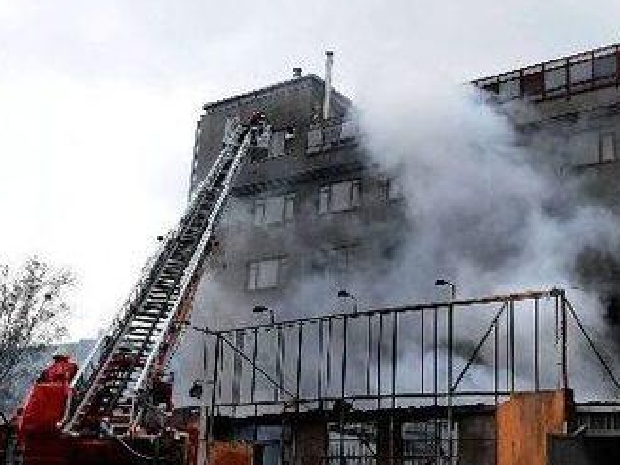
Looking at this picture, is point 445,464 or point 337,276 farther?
point 337,276

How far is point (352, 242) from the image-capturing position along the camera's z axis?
36.2m

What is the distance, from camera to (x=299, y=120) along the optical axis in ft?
135

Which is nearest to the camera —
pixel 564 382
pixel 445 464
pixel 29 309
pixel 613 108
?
pixel 564 382

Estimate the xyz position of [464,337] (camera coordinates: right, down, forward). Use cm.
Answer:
(572, 390, 2809)

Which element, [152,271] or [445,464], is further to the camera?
[445,464]

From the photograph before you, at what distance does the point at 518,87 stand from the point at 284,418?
1807 centimetres

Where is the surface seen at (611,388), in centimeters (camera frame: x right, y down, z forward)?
(1027, 532, 2517)

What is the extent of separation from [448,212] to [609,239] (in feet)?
21.7

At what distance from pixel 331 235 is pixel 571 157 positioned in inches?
479

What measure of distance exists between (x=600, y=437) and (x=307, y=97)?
88.6ft

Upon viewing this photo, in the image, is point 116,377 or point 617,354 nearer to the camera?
point 116,377

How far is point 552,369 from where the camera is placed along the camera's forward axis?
2529 cm

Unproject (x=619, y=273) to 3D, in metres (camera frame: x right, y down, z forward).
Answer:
(11.57, 1.51, 27.77)

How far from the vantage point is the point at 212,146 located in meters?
44.4

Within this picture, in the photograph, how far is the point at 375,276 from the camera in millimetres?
34253

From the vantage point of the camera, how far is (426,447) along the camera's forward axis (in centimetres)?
2328

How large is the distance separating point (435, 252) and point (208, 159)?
17.0 metres

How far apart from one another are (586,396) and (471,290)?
652 centimetres

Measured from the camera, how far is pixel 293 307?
37.3 metres

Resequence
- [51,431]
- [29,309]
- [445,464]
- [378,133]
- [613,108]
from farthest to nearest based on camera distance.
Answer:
[29,309] → [378,133] → [613,108] → [445,464] → [51,431]

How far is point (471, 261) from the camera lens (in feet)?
100

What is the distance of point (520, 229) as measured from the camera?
29.8m
